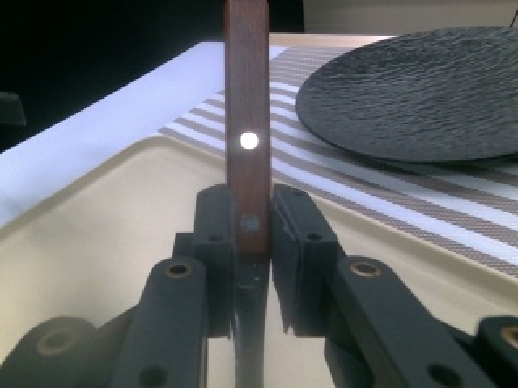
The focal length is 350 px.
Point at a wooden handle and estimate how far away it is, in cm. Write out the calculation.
Location: (248, 101)
Edges: (225, 131), (269, 130)
Size in the image = √((269 - 225)² + (131 - 130)²) = 44 px
Actual size ≈ 1.1 cm
Distance = focal length × actual size / size in the image = 350 × 1.1 / 44 = 8.8 cm
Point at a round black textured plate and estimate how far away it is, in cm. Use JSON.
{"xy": [441, 96], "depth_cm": 28.0}
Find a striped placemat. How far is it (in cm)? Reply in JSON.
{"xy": [481, 207], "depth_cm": 19.9}
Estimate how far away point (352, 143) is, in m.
0.250
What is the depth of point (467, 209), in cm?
20.1
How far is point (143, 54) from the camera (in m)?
0.878
